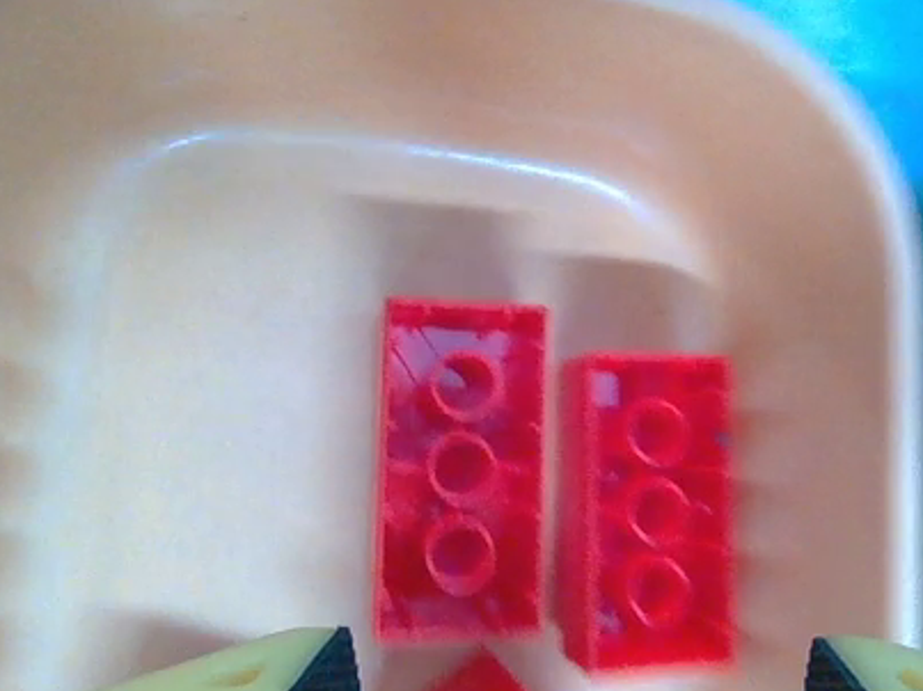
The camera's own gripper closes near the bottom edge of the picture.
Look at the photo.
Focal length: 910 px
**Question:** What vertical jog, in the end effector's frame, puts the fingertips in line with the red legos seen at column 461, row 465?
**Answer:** down by 2.3 cm

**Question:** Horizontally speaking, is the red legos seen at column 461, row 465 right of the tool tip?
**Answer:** no

